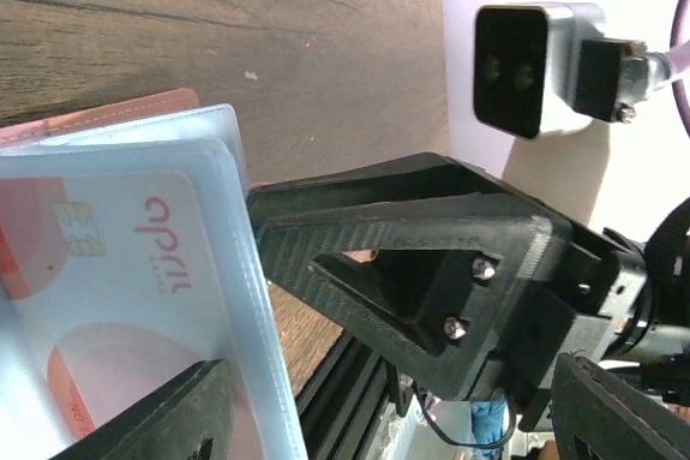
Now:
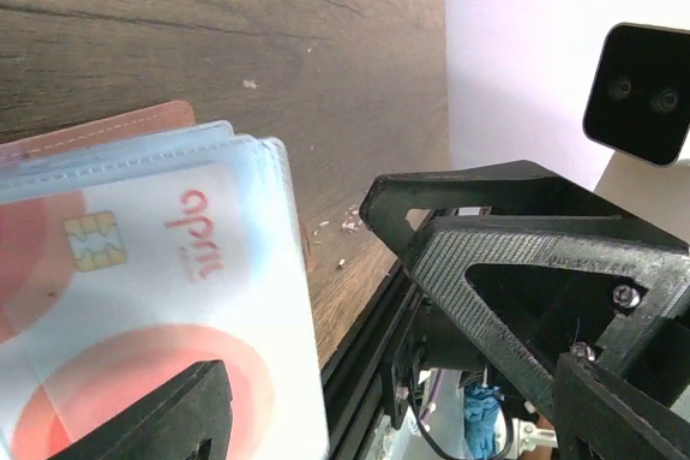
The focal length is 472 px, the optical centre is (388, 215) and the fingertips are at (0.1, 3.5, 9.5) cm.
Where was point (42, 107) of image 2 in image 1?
[61, 91]
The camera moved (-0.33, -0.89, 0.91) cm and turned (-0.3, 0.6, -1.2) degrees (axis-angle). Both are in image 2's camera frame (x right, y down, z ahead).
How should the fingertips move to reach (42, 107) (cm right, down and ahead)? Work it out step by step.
Match in image 1: (61, 91)
Lens distortion: small
Without the rotation = (61, 91) rotated by (0.3, -0.6, 1.2) degrees = (56, 80)
Shift in y = 80 - 107 = -27 px
Pixels from centre = 80 - 215 = -135 px
Depth = (focal length * move down - pixels from centre * move ahead) / shift = (472 * (-0.89) - (-135) * 0.91) / (-27) = (-420.08 - (-122.85)) / (-27) = -297.23 / (-27) = 11.0 cm
Right of the camera: about -8.2 cm
Down from the camera: about -2.6 cm
From the fingertips = (right, down, depth) - fingertips = (-8.2, -2.6, 11.0) - (0.1, 3.5, 9.5) = (-8.3, -6.1, 1.5) cm
Between the fingers? no
